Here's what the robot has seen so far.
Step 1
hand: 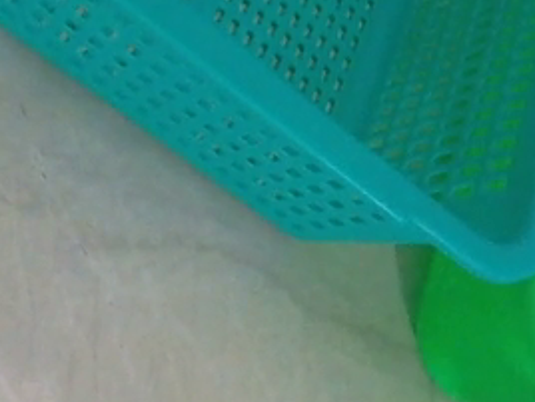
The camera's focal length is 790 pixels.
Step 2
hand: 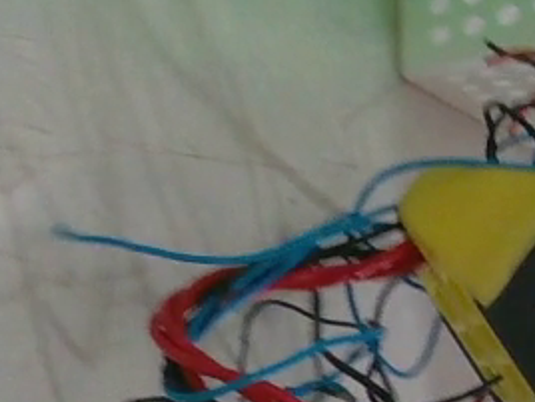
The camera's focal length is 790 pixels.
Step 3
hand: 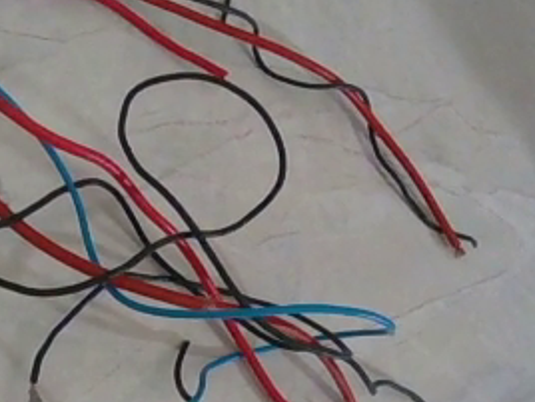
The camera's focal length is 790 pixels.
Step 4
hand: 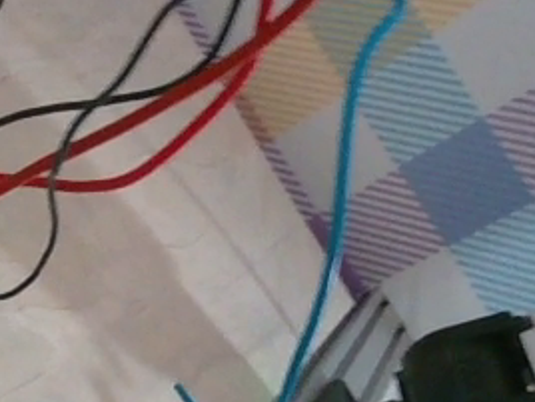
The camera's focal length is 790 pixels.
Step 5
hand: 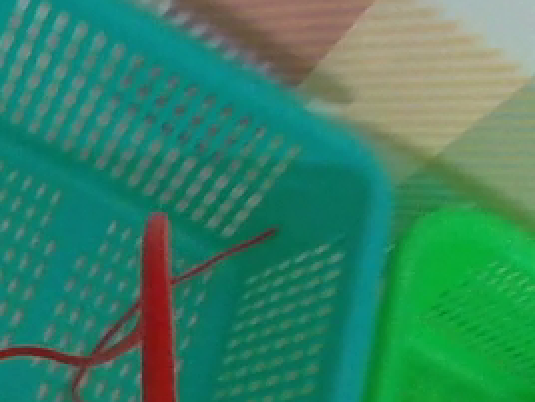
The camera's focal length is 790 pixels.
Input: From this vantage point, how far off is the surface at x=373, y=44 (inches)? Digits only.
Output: 16.9
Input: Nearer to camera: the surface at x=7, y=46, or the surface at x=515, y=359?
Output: surface at x=7, y=46
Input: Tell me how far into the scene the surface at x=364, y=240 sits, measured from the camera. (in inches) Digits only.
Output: 15.5
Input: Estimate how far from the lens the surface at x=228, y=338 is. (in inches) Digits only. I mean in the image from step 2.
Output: 10.6
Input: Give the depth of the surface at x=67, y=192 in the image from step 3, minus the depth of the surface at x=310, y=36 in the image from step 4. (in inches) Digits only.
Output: -21.7
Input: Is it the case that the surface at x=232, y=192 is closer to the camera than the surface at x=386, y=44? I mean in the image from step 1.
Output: yep
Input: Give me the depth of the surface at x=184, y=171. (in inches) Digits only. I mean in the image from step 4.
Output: 22.2
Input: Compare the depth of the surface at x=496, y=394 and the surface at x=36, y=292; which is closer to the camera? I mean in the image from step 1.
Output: surface at x=36, y=292
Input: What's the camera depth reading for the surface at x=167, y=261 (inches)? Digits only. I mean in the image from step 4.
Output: 18.8
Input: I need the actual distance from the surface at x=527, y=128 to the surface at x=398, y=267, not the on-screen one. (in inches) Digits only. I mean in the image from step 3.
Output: 4.2
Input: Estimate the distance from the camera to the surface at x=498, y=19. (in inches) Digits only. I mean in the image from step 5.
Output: 15.8
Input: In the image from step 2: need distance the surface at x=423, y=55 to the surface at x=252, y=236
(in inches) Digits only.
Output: 5.5
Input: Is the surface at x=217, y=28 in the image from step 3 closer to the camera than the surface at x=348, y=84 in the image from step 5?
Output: yep
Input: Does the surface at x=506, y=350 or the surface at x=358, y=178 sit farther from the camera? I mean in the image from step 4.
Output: surface at x=358, y=178
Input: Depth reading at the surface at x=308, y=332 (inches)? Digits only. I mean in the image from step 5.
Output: 15.1
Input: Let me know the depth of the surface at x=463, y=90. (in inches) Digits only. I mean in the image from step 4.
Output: 28.9
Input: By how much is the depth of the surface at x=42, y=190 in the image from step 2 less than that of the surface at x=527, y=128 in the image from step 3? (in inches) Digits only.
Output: 5.2
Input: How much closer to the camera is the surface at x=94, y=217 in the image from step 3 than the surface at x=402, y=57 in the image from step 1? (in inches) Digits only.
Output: 7.9
